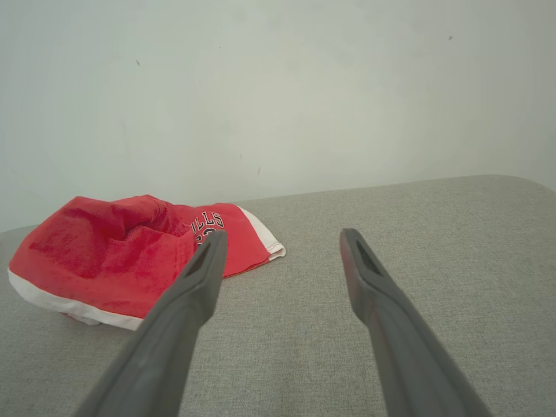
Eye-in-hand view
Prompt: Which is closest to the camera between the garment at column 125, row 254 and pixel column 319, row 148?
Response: Going with the garment at column 125, row 254.

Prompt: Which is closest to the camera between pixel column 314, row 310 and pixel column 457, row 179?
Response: Going with pixel column 314, row 310.

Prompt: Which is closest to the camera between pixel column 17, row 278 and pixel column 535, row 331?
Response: Going with pixel column 535, row 331.

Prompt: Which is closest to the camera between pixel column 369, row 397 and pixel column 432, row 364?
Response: Going with pixel column 432, row 364.

